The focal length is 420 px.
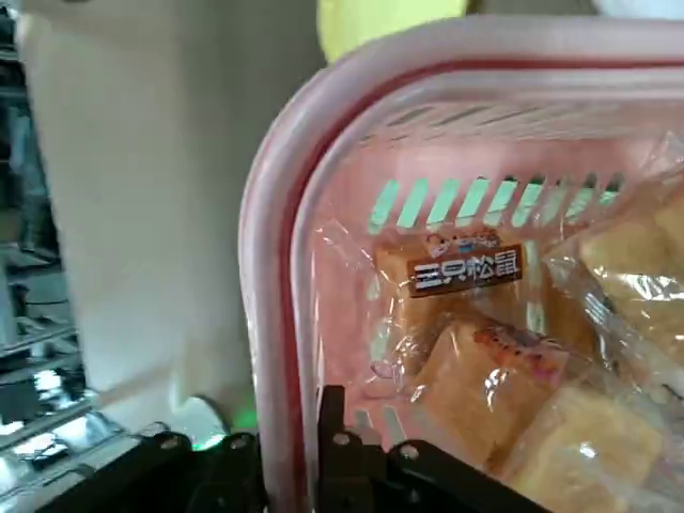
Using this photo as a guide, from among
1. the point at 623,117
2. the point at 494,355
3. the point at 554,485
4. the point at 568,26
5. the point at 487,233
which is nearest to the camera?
the point at 568,26

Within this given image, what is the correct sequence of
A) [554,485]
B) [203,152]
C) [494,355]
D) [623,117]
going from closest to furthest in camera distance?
[623,117] < [554,485] < [494,355] < [203,152]

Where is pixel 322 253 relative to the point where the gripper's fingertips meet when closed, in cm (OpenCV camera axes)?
(-0.3, -5.7, 7.8)

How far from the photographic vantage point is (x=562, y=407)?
0.201 meters

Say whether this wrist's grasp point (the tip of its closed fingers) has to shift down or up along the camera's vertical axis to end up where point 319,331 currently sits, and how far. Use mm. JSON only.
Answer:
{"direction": "up", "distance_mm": 22}

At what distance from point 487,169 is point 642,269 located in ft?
0.339

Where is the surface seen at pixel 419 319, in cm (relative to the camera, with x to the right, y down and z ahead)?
(4.5, 3.6, 24.4)

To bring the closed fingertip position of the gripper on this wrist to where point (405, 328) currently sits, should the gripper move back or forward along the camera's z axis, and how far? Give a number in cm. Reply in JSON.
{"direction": "forward", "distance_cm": 9.1}

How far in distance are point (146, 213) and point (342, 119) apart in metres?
0.849

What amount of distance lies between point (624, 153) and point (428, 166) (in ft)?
0.368

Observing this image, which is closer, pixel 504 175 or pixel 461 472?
pixel 461 472

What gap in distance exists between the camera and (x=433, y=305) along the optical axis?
0.245m

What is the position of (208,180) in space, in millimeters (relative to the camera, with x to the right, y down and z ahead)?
(-226, -132, 696)

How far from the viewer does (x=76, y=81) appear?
911 mm

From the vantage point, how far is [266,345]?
88 millimetres

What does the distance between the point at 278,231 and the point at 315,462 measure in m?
0.063

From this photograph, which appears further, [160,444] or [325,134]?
[160,444]

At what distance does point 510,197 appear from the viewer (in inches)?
9.48

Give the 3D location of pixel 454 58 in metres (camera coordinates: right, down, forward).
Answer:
(0.021, -0.038, 0.078)

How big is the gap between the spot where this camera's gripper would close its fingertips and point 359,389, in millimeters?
94

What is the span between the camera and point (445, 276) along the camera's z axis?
246 millimetres

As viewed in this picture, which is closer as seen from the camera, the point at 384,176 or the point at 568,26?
the point at 568,26

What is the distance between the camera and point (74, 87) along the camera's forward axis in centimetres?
91.8

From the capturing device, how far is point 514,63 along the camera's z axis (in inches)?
3.09

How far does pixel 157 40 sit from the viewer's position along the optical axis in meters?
0.715

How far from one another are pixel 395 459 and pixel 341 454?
0.044 ft

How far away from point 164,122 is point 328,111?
773 mm
